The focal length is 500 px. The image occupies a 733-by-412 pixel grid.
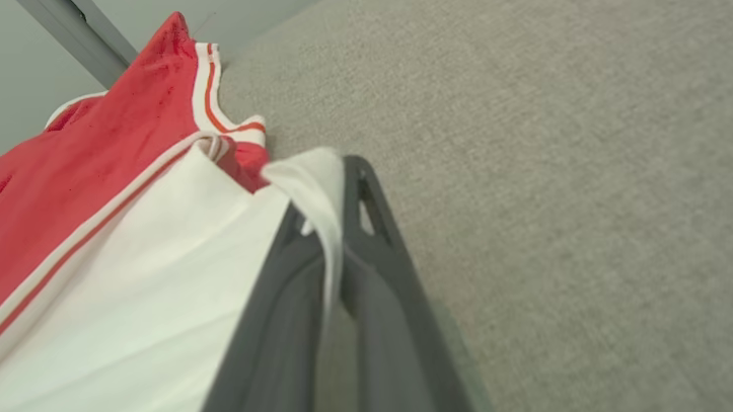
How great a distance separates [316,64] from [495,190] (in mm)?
133

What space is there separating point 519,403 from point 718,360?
0.139 ft

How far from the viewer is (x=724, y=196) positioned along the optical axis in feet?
0.420

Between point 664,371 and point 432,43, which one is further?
point 432,43

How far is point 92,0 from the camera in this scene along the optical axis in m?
0.520

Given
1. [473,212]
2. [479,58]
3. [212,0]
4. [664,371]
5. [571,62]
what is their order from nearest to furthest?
[664,371] < [473,212] < [571,62] < [479,58] < [212,0]

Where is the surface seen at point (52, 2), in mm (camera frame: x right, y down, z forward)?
(-356, -229, 516)

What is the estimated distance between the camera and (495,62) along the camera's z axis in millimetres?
191

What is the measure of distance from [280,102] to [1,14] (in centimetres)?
48.0

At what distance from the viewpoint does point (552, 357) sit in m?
0.123

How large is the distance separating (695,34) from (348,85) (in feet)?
0.434

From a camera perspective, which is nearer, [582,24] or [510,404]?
[510,404]

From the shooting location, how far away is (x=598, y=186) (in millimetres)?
143

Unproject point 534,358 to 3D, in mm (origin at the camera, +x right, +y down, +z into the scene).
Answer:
(39, 36, 124)

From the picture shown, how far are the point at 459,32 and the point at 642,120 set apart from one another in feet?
0.297

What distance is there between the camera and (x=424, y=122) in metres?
0.186

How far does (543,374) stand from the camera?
0.121 meters

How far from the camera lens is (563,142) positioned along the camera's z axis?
15.6 cm

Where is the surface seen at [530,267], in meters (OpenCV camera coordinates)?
(0.043, 0.016, 0.137)

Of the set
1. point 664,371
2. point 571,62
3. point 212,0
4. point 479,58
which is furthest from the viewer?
point 212,0

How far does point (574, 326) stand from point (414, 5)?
0.182 m

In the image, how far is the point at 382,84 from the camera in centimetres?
21.2

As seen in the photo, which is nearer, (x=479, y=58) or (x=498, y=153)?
(x=498, y=153)
